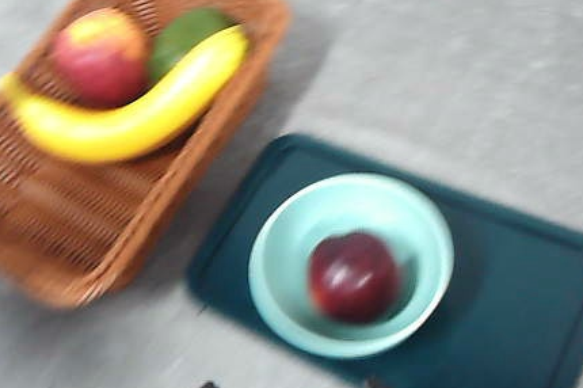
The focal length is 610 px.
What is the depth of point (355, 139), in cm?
47.7
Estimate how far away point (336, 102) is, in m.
0.496
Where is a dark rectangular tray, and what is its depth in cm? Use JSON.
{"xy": [522, 353], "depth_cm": 38.1}
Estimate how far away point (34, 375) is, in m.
0.443
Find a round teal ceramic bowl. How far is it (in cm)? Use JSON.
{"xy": [414, 221], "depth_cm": 38.8}
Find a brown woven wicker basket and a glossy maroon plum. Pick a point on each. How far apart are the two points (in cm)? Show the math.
Brown woven wicker basket: at (35, 221), depth ≈ 49.1 cm
Glossy maroon plum: at (355, 277), depth ≈ 36.3 cm
Gap in the image plane ≈ 24.6 cm
Depth gap = 49.1 - 36.3 = 12.8 cm
Distance = √(gap in the image plane² + depth gap²) = √(24.6² + 12.8²) = 27.7 cm
